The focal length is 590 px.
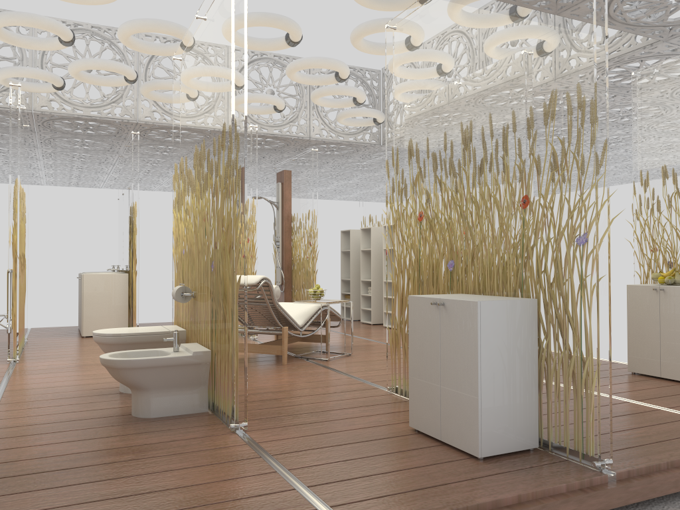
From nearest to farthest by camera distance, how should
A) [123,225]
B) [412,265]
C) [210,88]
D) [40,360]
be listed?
[210,88] < [412,265] < [40,360] < [123,225]

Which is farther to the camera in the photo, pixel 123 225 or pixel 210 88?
pixel 123 225

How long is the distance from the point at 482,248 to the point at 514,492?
1.33 metres

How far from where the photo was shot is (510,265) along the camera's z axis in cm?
302

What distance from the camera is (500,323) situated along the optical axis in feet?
8.97

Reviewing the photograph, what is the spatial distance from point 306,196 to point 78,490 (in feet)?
22.0

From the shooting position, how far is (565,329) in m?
2.69

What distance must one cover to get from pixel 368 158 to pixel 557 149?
781 centimetres

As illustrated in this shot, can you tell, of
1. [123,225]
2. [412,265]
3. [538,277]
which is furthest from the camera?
[123,225]

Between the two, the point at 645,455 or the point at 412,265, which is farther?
the point at 412,265

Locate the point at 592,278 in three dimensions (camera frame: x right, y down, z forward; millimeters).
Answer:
(1094, 102, 2557)

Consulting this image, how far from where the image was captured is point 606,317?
8.44 ft

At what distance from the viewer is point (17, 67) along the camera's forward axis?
6.50 meters

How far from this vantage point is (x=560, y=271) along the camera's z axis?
2.71 m

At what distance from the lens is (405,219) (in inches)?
155

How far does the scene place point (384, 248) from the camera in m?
8.48

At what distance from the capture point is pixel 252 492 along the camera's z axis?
7.60ft

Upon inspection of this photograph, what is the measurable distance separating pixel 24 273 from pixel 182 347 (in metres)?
3.48

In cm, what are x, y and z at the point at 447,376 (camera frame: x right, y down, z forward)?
(53, 60, 289)

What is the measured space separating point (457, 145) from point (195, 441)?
2168 millimetres

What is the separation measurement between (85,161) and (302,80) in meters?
5.75

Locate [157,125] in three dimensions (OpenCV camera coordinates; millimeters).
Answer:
(-2465, -1749, 7936)

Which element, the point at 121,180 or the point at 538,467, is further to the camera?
the point at 121,180
